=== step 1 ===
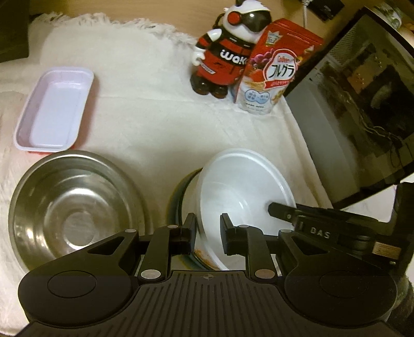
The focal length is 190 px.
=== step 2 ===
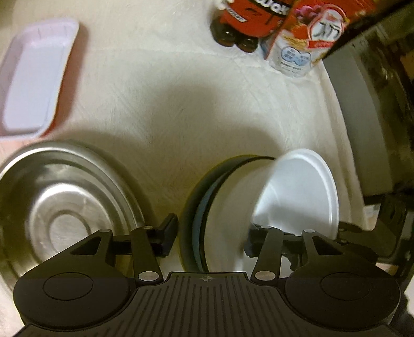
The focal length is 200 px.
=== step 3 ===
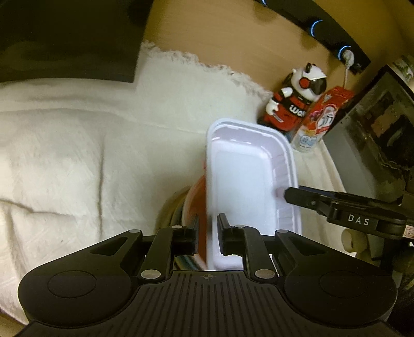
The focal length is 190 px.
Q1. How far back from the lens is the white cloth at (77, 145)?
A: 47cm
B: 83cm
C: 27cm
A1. C

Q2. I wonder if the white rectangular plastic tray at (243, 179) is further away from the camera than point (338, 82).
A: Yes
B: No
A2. B

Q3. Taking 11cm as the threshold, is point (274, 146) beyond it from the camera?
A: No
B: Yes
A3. B

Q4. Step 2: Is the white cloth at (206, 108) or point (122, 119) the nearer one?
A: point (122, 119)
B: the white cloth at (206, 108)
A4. A

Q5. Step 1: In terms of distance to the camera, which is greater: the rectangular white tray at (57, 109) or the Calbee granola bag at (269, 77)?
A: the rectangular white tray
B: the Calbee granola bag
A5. B

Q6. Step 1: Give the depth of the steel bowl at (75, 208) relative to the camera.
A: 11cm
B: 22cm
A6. B

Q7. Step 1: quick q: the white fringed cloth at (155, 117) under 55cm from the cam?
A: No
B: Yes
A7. B

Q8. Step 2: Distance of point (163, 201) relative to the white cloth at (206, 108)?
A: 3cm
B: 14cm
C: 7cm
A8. B

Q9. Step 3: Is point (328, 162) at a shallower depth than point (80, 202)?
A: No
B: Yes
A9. A

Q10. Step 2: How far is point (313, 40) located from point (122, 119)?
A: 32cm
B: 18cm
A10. A

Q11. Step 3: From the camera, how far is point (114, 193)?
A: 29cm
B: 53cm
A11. A

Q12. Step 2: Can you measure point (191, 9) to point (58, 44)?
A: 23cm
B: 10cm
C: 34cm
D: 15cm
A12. A

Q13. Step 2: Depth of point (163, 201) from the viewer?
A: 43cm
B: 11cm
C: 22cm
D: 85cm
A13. C

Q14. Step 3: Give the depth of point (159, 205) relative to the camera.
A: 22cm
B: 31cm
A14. B

